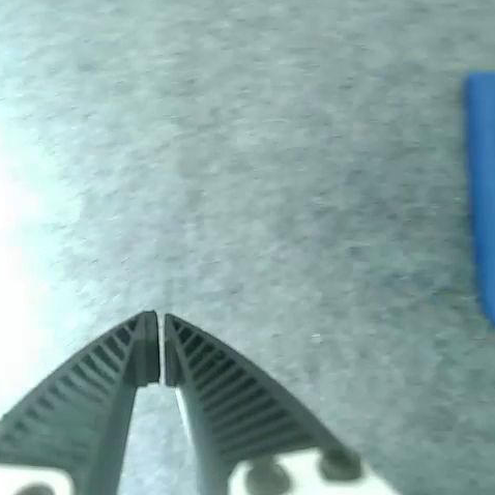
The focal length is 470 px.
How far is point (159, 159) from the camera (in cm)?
31.3
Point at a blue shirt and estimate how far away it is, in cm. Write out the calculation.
Pixel: (492, 195)
Edge pixels: (491, 71), (491, 322)
Size in the image = 322 − 71 = 251 px
Real size ≈ 14.4 cm
Depth = focal length × real size ÷ size in the image = 470 × 14.4 ÷ 251 = 27.0 cm
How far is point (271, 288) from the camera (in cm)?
29.2
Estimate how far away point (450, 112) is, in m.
0.29
